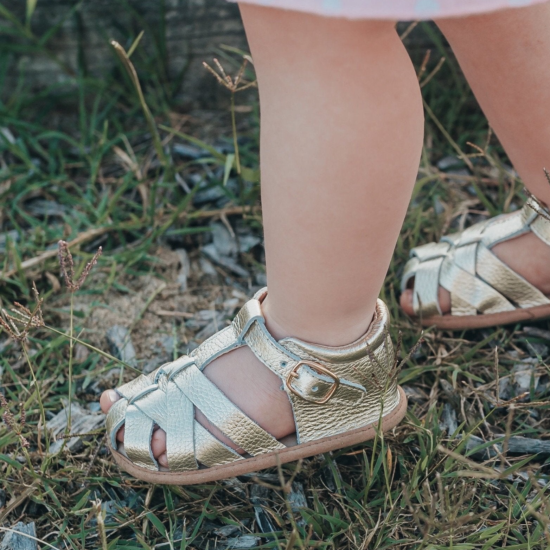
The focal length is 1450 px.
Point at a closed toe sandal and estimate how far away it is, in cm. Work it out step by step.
Position in the image: (307, 384)
Edges: (109, 436), (394, 370)
Apparent size = sqrt((394 - 109)^2 + (436 - 370)^2) = 293 px
Physical size ≈ 13.7 cm
Distance from the camera = focal length * physical size / apparent size = 1450 * 13.7 / 293 = 67.8 cm
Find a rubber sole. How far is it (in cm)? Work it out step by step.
Position in the image: (261, 458)
Edges: (138, 479), (400, 421)
Apparent size = sqrt((400 - 138)^2 + (479 - 421)^2) = 268 px
Physical size ≈ 12.6 cm
Distance from the camera = focal length * physical size / apparent size = 1450 * 12.6 / 268 = 68.2 cm
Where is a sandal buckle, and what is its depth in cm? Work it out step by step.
Position in the image: (318, 372)
Edges: (286, 373), (337, 388)
Apparent size = sqrt((337 - 286)^2 + (388 - 373)^2) = 53 px
Physical size ≈ 2.5 cm
Distance from the camera = focal length * physical size / apparent size = 1450 * 2.5 / 53 = 68.4 cm
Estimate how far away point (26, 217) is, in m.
0.834
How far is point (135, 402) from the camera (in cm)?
69.2
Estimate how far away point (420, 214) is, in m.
0.834
